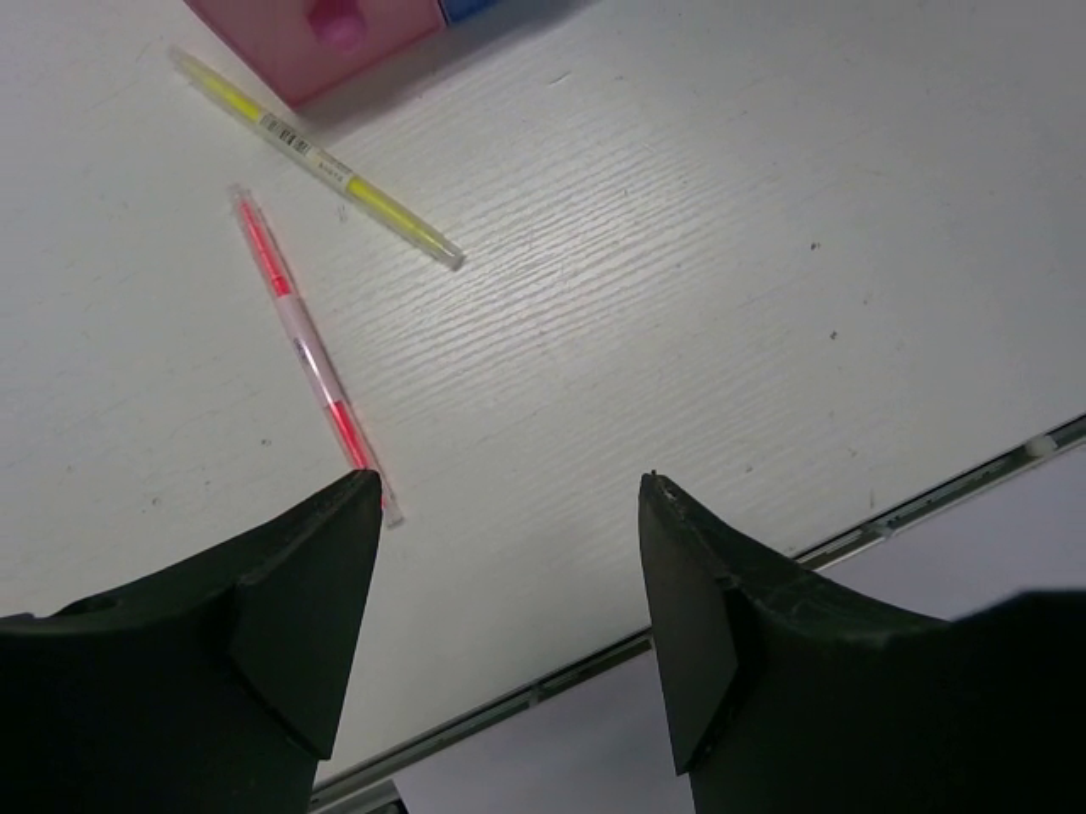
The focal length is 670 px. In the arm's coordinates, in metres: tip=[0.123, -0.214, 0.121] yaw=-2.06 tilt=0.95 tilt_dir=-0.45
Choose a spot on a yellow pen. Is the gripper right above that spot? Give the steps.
Yellow pen: pixel (216, 89)
Spot straight below the gripper: (533, 474)
Error right in the image ≈ -0.135 m
Error up in the image ≈ 0.160 m
Image right, in the arm's axes = (cos(yaw), sin(yaw)) = (cos(-2.06), sin(-2.06)) = (-0.470, -0.883)
Image up, in the arm's axes = (-sin(yaw), cos(yaw)) = (0.883, -0.470)
Move = error right × image right + error up × image up = -0.135 × (-0.470, -0.883) + 0.160 × (0.883, -0.470) = (0.205, 0.044) m
New position = tip + move = (0.123, -0.214) + (0.205, 0.044) = (0.328, -0.170) m
Distance to move = √(0.205² + 0.044²) = 0.210 m
Lined up (within 0.02 m)? 0.210 ≥ 0.02, so no
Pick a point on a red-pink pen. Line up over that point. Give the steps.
Red-pink pen: pixel (323, 377)
Spot straight below the gripper: (533, 474)
Error right in the image ≈ -0.085 m
Error up in the image ≈ 0.039 m
Image right, in the arm's axes = (cos(yaw), sin(yaw)) = (cos(-2.06), sin(-2.06)) = (-0.470, -0.883)
Image up, in the arm's axes = (-sin(yaw), cos(yaw)) = (0.883, -0.470)
Move = error right × image right + error up × image up = -0.085 × (-0.470, -0.883) + 0.039 × (0.883, -0.470) = (0.074, 0.057) m
New position = tip + move = (0.123, -0.214) + (0.074, 0.057) = (0.197, -0.157) m
Distance to move = √(0.074² + 0.057²) = 0.093 m
Lined up before moving (within 0.02 m)? 0.093 ≥ 0.02, so no
